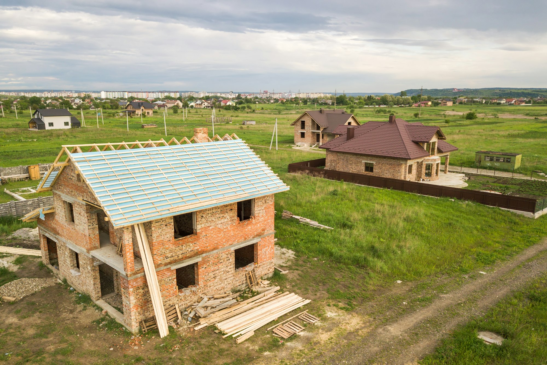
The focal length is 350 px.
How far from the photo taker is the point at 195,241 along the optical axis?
1297 centimetres

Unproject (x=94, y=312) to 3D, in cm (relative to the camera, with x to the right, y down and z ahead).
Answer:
(-663, 481, 1305)

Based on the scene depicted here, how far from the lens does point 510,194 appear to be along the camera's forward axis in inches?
1097

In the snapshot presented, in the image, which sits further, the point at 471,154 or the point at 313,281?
the point at 471,154

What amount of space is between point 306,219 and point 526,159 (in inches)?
1362

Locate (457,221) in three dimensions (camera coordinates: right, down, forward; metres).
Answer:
(11.67, 2.48, 22.31)

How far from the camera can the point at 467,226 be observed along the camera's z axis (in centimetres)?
2166

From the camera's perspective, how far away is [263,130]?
73.0 meters

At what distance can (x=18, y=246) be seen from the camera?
19.0m

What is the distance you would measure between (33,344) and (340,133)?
38.3 meters

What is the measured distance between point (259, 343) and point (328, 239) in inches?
356

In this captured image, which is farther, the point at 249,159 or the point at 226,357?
the point at 249,159

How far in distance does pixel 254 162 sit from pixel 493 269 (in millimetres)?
12396

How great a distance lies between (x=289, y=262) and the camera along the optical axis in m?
17.4

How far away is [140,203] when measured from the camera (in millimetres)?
11547

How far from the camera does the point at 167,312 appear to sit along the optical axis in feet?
40.4

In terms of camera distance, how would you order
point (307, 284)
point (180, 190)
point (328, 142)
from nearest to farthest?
point (180, 190) → point (307, 284) → point (328, 142)

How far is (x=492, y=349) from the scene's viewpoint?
1091 cm

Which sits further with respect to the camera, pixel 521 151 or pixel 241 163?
pixel 521 151

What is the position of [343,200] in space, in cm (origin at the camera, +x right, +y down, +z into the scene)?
(529, 138, 2650)

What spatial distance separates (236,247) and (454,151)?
42234 millimetres

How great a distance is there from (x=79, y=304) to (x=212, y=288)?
16.9 feet

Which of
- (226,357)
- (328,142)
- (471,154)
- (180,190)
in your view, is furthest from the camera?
(471,154)
